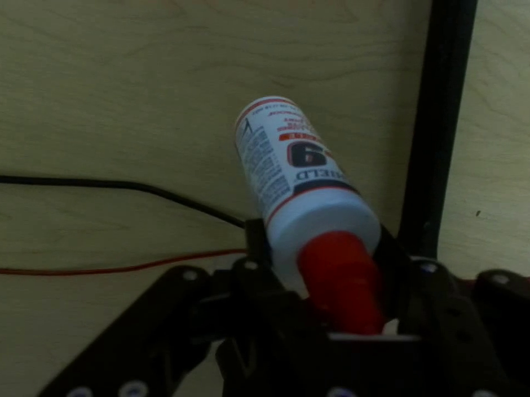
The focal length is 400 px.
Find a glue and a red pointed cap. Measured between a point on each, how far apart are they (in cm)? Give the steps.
Glue: at (322, 225), depth: about 14.5 cm
Red pointed cap: at (339, 272), depth: about 13.4 cm
Gap across the image: about 1.5 cm
Depth gap = 14.5 - 13.4 = 1.1 cm
Total distance = sqrt(gap across the image^2 + depth gap^2) = sqrt(1.5^2 + 1.1^2) = 1.9 cm
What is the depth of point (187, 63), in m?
0.220
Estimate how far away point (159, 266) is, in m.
0.294
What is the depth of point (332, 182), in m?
0.151
